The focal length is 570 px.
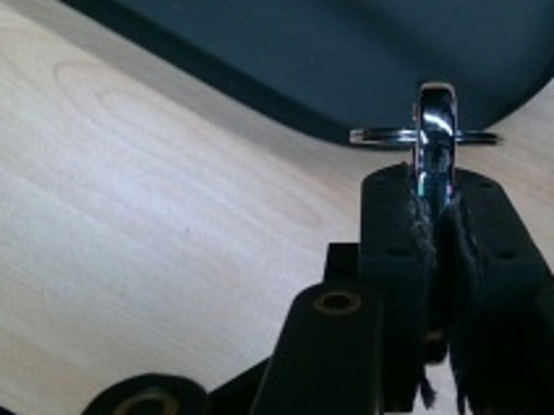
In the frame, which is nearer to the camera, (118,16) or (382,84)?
(382,84)

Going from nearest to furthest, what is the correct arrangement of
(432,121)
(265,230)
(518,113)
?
1. (432,121)
2. (518,113)
3. (265,230)

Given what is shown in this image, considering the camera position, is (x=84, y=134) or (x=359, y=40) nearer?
(x=359, y=40)

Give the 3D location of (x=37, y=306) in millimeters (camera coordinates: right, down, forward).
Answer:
(-98, 41, 260)

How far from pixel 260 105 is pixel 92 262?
3.81 inches

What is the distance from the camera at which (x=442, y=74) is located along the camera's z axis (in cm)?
21.4

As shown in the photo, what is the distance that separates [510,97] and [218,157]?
0.119 metres

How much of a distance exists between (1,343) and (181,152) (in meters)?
0.113

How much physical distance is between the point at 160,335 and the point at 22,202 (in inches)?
3.13

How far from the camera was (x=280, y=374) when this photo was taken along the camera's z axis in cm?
6.2

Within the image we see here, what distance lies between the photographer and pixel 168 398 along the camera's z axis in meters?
0.064

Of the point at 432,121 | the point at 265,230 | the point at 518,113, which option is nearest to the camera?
the point at 432,121

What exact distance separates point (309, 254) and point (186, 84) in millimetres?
84

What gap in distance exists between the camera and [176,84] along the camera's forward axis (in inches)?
9.40

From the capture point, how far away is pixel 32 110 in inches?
9.95

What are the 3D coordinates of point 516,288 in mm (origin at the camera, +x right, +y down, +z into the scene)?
(32, 11, 73)

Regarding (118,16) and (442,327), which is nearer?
(442,327)

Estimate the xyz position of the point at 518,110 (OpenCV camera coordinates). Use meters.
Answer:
(0.095, -0.038, 0.210)

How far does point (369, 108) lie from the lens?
221mm

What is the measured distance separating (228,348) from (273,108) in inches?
3.96

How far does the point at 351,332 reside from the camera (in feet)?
0.222

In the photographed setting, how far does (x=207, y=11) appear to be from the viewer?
0.763 ft

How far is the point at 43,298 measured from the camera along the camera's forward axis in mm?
259
